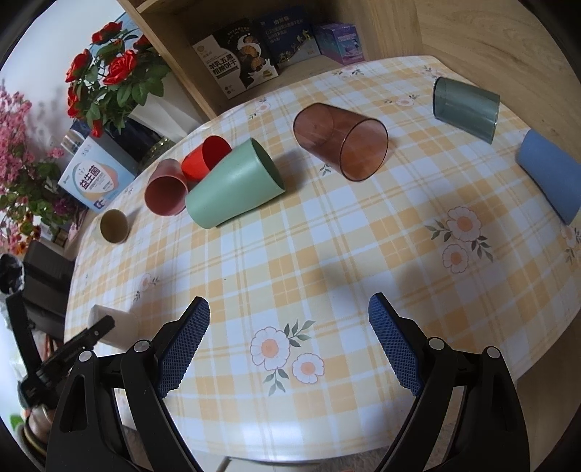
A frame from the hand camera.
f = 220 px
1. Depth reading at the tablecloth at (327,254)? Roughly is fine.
approximately 0.20 m
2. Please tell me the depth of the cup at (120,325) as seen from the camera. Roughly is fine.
approximately 0.22 m
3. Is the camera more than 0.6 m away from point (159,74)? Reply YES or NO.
NO
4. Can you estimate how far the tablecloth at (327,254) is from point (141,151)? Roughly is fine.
approximately 0.78 m
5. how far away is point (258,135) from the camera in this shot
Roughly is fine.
approximately 0.35 m
